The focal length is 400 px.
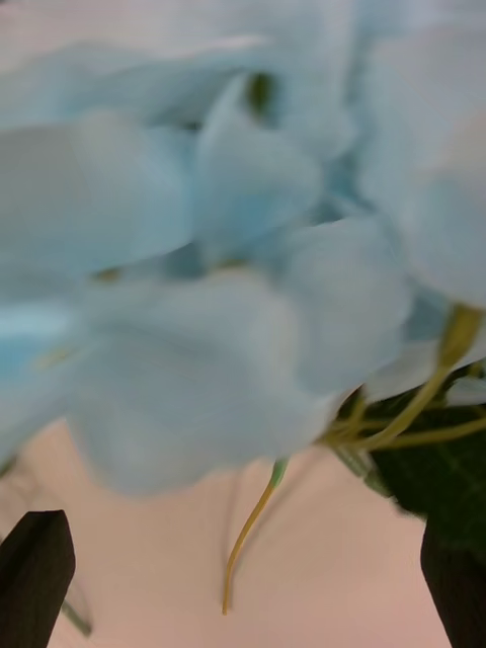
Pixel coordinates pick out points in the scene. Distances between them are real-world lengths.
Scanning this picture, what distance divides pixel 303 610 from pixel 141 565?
0.095 meters

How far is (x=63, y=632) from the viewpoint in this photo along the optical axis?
0.326 meters

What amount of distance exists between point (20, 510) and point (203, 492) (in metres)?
0.136

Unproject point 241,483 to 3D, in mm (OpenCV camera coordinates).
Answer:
(2, 68, 170)

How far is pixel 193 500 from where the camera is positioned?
0.186 metres

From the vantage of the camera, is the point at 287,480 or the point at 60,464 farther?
the point at 60,464

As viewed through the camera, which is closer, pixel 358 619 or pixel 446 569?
pixel 446 569

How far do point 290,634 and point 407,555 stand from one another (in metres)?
0.108

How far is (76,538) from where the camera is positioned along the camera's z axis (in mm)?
237

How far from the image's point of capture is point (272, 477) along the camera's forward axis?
6.20 inches

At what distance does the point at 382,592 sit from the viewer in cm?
18.0

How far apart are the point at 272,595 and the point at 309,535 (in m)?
0.061

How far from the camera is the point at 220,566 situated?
0.208m

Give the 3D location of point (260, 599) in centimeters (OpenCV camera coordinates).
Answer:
(1.2, 14.9, 21.3)

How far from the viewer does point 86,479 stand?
20.3 centimetres

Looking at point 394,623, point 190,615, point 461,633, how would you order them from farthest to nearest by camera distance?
point 190,615, point 394,623, point 461,633

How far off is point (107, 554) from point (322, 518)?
0.473 ft

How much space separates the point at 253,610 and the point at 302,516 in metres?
0.095

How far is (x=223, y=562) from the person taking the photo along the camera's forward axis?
0.673ft

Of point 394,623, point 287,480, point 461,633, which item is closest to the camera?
point 461,633

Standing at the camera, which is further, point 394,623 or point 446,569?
point 394,623

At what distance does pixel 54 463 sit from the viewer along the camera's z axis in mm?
204

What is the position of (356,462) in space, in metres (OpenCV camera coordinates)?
(0.044, 0.050, 0.145)
